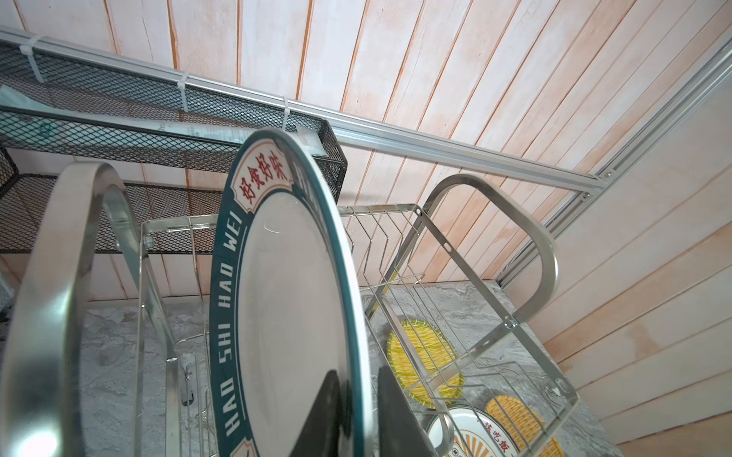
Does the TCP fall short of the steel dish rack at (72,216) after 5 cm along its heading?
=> No
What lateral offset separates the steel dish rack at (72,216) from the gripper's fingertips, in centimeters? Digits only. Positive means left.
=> 11.2
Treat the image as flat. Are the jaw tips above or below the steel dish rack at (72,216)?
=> Below
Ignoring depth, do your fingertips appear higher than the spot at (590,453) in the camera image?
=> Yes
